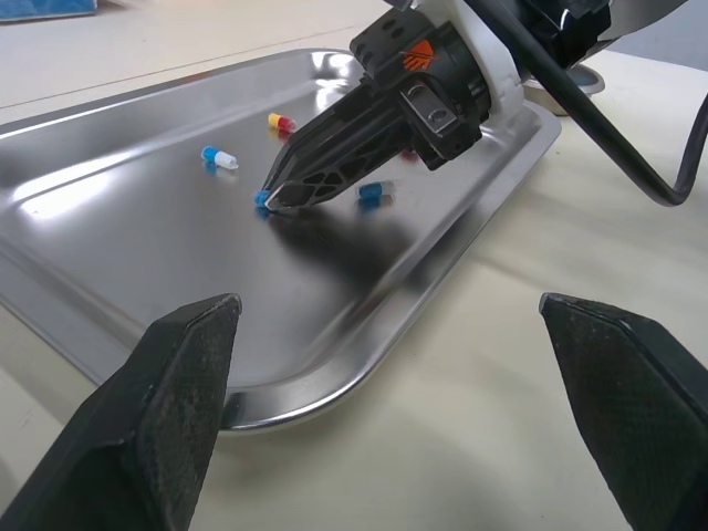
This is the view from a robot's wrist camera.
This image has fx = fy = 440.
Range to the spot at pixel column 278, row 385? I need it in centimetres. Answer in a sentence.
The spot at pixel column 278, row 385 sits 10.7 centimetres from the camera.

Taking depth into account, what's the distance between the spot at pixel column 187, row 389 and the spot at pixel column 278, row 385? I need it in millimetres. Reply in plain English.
Straight-line distance, the spot at pixel column 187, row 389 to the spot at pixel column 278, row 385: 38 millimetres.

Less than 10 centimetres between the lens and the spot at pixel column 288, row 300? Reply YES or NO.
NO

